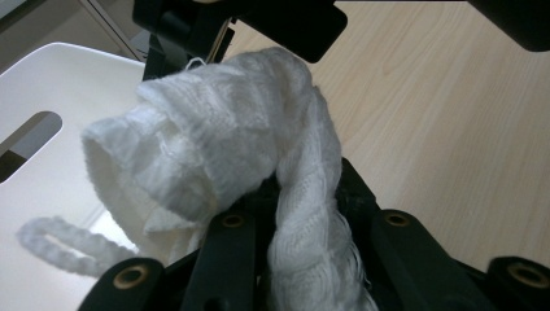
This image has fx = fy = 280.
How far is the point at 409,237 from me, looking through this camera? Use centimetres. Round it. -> 6cm
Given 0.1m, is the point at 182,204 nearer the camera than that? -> yes
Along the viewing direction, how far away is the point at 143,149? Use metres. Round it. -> 0.07m
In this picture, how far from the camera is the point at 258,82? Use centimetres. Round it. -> 8cm
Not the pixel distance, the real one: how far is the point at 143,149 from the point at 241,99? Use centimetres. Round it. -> 3cm
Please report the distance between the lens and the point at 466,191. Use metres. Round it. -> 0.20m
